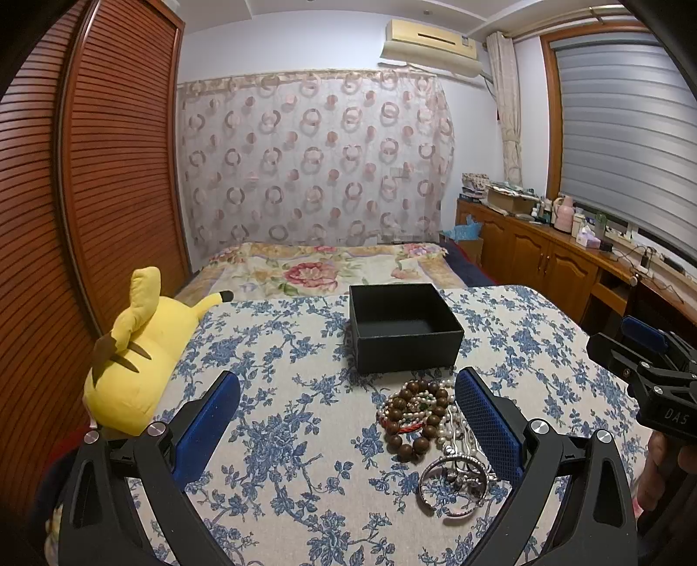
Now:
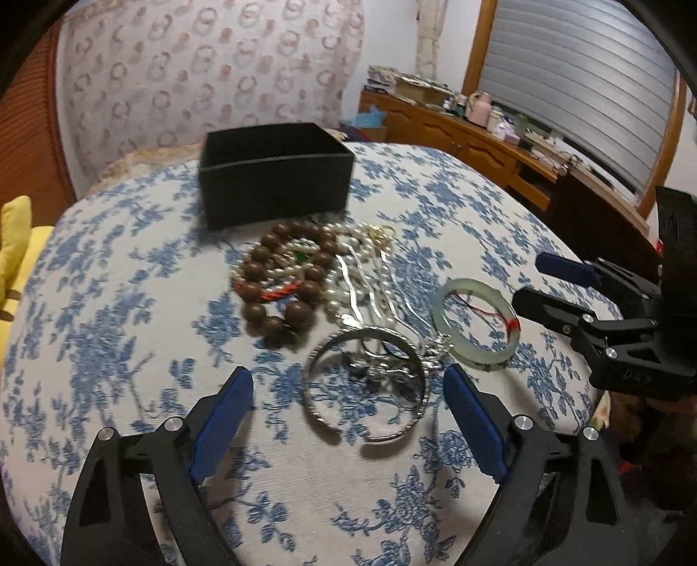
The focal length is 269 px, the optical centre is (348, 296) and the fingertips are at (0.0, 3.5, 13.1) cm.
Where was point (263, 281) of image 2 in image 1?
[399, 420]
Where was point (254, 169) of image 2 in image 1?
[395, 340]
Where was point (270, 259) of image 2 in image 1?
[405, 407]
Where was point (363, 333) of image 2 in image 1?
[457, 458]
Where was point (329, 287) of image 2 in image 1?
[441, 428]
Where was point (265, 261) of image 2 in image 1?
[403, 408]
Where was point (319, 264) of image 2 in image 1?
[436, 414]
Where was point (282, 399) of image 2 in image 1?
[405, 490]
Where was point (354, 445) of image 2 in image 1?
[440, 517]
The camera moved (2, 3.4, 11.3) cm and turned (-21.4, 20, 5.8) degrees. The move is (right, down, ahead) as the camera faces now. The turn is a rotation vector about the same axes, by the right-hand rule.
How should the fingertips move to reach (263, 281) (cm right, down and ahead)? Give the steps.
Same point in image 1: (399, 420)
Lens distortion: too large to triangulate
Depth by eye ≈ 16.3 cm
Right of the camera ≈ -5.3 cm
Down from the camera ≈ -1.0 cm
Offset = (right, down, depth) − fingertips = (-5.3, -1.0, 16.3) − (0.0, 3.5, 13.1) = (-5.3, -4.5, 3.2) cm
Between the fingers? no
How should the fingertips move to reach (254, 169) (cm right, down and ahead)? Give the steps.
Same point in image 1: (395, 340)
Lens distortion: too large to triangulate
Depth by eye ≈ 17.5 cm
Right of the camera ≈ -7.0 cm
Down from the camera ≈ -9.5 cm
Offset = (right, down, depth) − fingertips = (-7.0, -9.5, 17.5) − (0.0, 3.5, 13.1) = (-7.0, -13.0, 4.4) cm
Between the fingers? no
